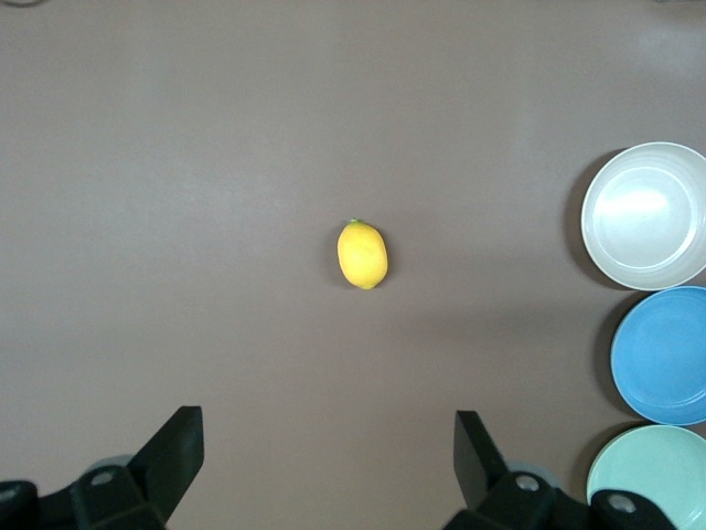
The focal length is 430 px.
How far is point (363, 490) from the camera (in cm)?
62.3
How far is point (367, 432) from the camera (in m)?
0.616
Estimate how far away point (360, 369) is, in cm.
60.8
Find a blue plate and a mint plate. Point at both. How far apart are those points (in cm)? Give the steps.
Blue plate: pixel (664, 357), depth ≈ 59.8 cm
Mint plate: pixel (650, 479), depth ≈ 60.9 cm
Gap across the image ≈ 17.9 cm
Depth gap = 60.9 − 59.8 = 1.1 cm
Straight-line distance = √(gap across the image² + depth gap²) = √(17.9² + 1.1²) = 17.9 cm
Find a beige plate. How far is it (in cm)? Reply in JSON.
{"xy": [648, 214], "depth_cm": 57.9}
